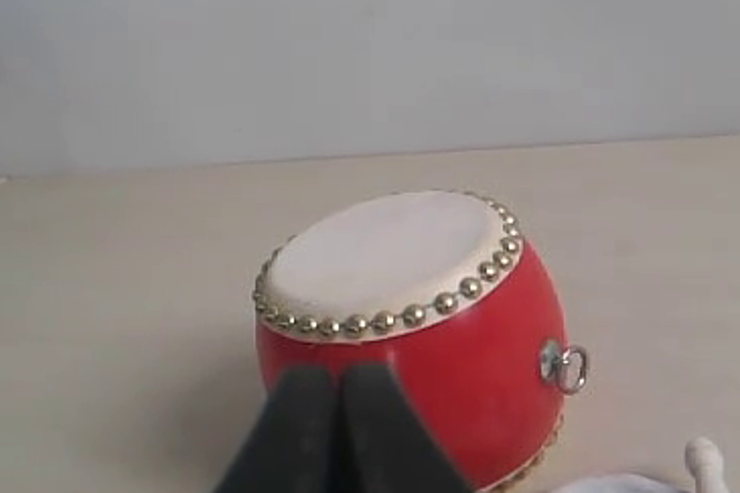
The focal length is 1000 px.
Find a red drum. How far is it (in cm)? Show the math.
Position in the image: (428, 285)
Edges: (285, 245), (575, 390)
Span in the image = √((575 - 285)² + (390 - 245)²) = 324 px
Physical span ≈ 13.5 cm
Distance = focal length · physical span / span in the image = 1000 · 13.5 / 324 = 41.7 cm
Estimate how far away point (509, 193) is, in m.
0.678
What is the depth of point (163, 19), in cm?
84.4
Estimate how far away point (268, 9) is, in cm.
78.5
